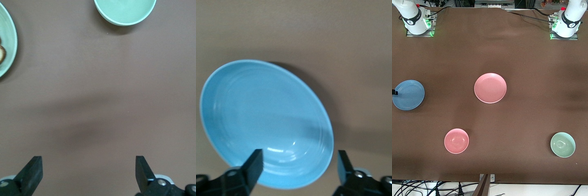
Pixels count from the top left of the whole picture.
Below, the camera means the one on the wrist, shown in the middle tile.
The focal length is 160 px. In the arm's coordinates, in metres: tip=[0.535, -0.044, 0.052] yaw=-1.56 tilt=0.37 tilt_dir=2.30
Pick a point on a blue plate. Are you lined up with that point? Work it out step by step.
Blue plate: at (261, 118)
Where the gripper would land: (313, 132)
Gap right in the picture ≈ -0.077 m
Gap up in the picture ≈ 0.007 m
Picture right, in the arm's axes = (cos(yaw), sin(yaw)) = (cos(-1.56), sin(-1.56)) = (0.011, -1.000)
Picture up, in the arm's axes = (-sin(yaw), cos(yaw)) = (1.000, 0.011)
Move = gap right × picture right + gap up × picture up = -0.077 × (0.011, -1.000) + 0.007 × (1.000, 0.011) = (0.006, 0.077) m
Goal = tip + move = (0.535, -0.044) + (0.006, 0.077) = (0.541, 0.033) m
Distance to move = √(0.006² + 0.077²) = 0.077 m
Lined up (within 0.02 m)? 0.077 ≥ 0.02, so no
